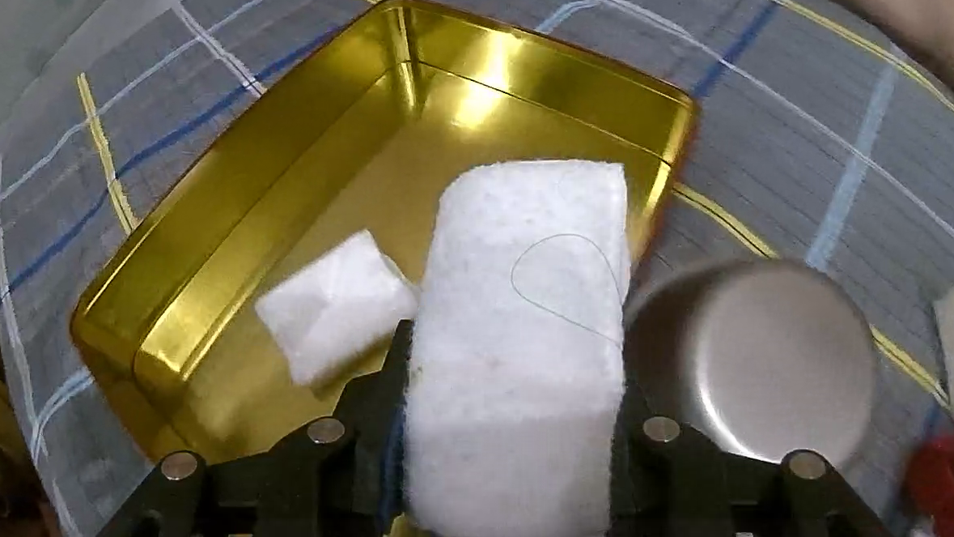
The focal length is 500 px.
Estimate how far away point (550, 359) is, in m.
0.08
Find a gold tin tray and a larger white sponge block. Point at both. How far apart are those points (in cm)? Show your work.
Gold tin tray: pixel (301, 111), depth: about 23.5 cm
Larger white sponge block: pixel (529, 347), depth: about 8.6 cm
Gap in the image plane: about 12.6 cm
Depth gap = 23.5 - 8.6 = 14.9 cm
Distance = sqrt(gap in the image plane^2 + depth gap^2) = sqrt(12.6^2 + 14.9^2) = 19.5 cm
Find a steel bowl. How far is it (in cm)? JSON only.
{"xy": [761, 363], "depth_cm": 14.3}
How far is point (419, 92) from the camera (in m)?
0.27
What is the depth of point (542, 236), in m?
0.10
